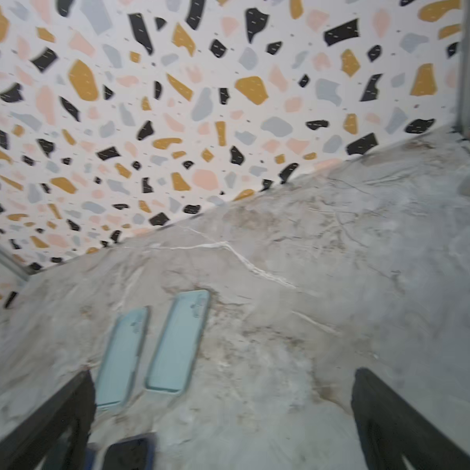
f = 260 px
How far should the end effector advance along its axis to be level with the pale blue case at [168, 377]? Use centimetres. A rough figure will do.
18 centimetres
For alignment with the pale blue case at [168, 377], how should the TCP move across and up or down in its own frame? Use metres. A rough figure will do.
left 0.08 metres / down 0.25 metres
